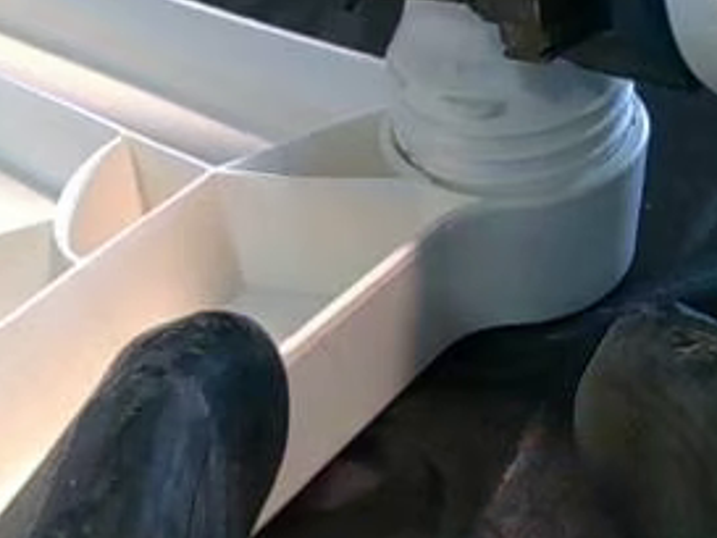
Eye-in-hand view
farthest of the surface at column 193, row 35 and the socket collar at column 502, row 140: surface at column 193, row 35
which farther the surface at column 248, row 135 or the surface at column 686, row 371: surface at column 248, row 135
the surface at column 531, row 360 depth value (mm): 217
